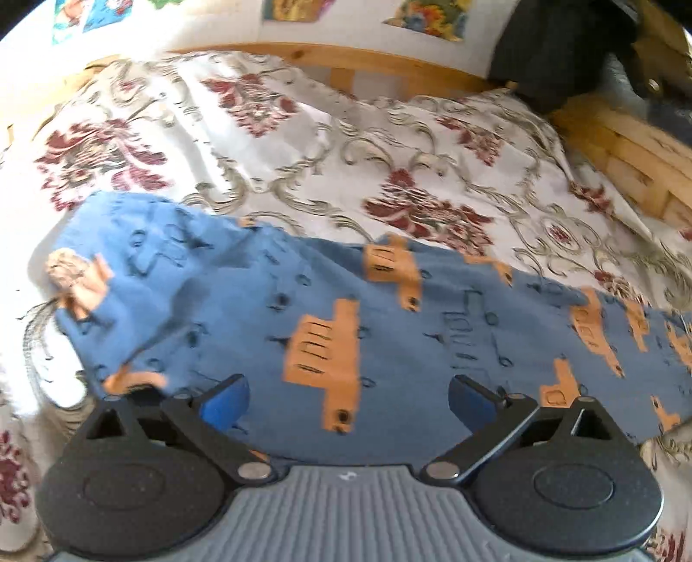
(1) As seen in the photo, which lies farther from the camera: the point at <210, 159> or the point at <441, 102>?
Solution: The point at <441, 102>.
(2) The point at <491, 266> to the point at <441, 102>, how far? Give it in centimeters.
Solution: 54.0 cm.
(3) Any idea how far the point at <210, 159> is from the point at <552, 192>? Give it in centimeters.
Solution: 52.6 cm.
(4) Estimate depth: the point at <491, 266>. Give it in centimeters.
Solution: 25.6 cm.
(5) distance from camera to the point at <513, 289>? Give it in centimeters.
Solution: 24.1 cm.
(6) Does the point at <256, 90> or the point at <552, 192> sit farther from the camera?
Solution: The point at <552, 192>.
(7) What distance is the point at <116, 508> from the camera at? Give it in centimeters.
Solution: 3.9 cm.
